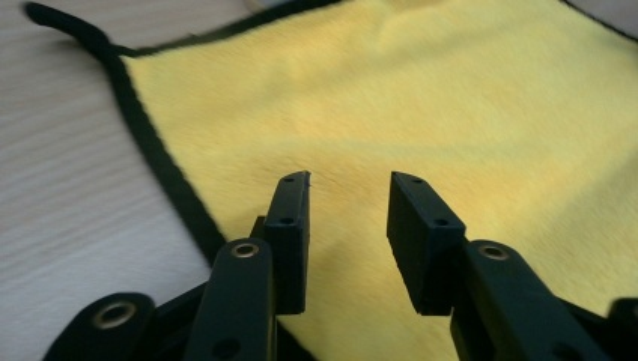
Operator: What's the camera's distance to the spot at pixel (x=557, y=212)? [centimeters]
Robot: Around 16.3 cm.
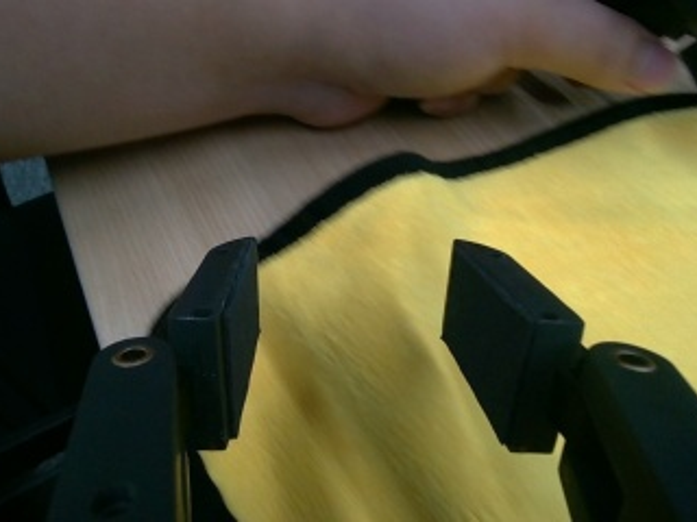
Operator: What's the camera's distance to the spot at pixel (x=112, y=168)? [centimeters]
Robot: Around 16.7 cm.
